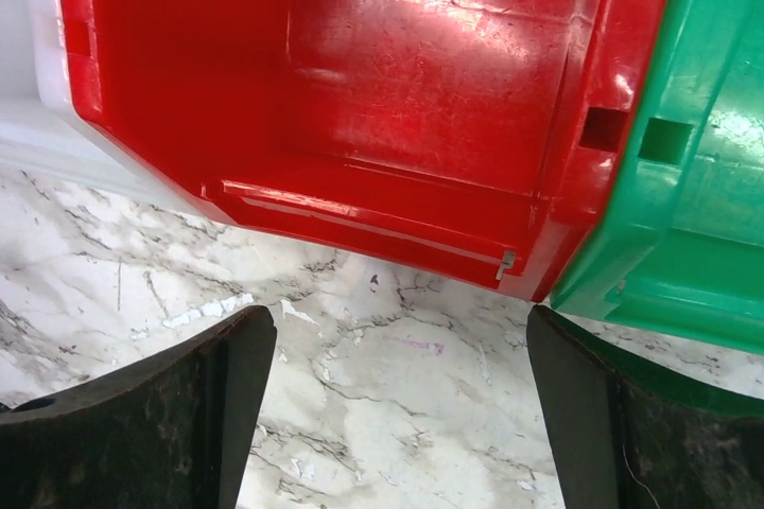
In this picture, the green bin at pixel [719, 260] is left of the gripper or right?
right
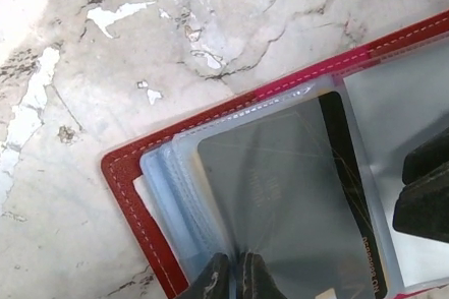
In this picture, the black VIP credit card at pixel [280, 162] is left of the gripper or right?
right
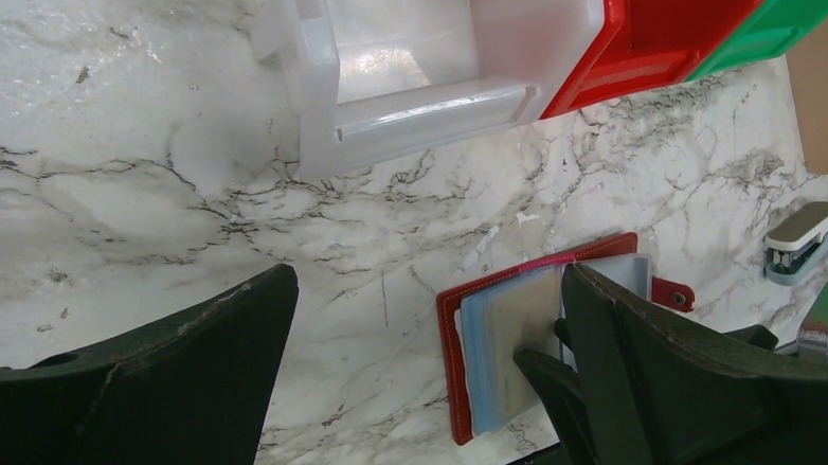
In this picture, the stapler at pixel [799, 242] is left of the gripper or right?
right
